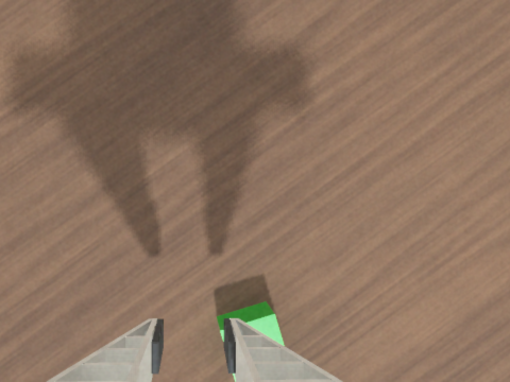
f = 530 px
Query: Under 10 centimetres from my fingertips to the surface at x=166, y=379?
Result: Yes
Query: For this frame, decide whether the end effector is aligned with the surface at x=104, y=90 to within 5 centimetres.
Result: No
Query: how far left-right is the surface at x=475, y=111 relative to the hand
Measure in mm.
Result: Right: 113 millimetres
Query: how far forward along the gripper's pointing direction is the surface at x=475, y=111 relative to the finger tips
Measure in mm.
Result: ~44 millimetres
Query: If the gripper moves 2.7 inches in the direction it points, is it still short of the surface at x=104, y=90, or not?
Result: No
